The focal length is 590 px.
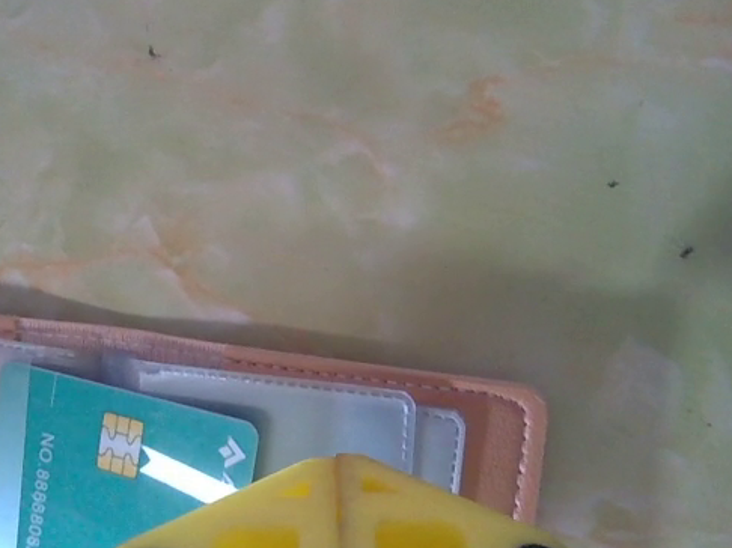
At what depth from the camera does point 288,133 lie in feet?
0.366

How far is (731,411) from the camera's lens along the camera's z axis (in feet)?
0.345

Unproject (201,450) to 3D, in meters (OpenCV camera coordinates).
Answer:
(-0.031, 0.033, 0.109)

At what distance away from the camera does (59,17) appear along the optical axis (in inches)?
4.56

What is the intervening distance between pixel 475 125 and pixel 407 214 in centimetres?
2.0

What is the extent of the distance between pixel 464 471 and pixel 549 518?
0.017 meters

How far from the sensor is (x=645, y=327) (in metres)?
0.106

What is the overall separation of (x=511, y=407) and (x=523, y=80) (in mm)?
59

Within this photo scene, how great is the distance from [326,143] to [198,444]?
62 mm

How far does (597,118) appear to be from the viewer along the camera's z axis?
0.105 meters

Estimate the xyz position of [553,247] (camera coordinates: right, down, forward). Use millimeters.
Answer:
(33, -5, 107)

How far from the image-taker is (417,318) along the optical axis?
0.110 metres

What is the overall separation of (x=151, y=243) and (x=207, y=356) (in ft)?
0.083

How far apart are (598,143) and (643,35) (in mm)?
20

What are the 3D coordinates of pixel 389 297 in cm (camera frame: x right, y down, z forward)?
(0.4, 0.4, 11.1)

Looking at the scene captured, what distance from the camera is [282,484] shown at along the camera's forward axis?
0.081 metres

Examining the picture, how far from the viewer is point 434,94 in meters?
0.108

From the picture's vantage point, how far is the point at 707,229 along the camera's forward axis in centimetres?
10.4
